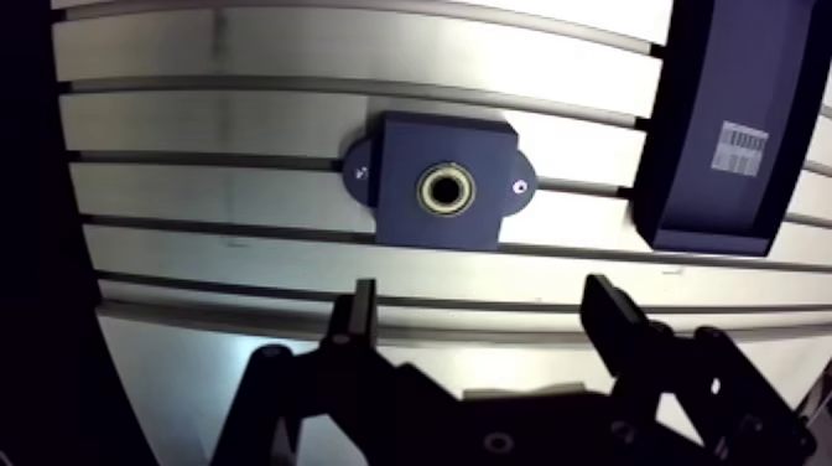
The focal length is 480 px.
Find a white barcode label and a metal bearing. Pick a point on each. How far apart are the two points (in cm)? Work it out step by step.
White barcode label: pixel (741, 146), depth ≈ 27.3 cm
Metal bearing: pixel (446, 191), depth ≈ 27.2 cm
Difference in the image plane ≈ 22.3 cm
Depth difference = 27.3 - 27.2 = 0.1 cm
Distance = √(difference in the image plane² + depth difference²) = √(22.3² + 0.1²) = 22.3 cm
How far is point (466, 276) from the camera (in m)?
0.33
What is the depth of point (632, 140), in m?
0.28
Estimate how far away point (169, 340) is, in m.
0.34
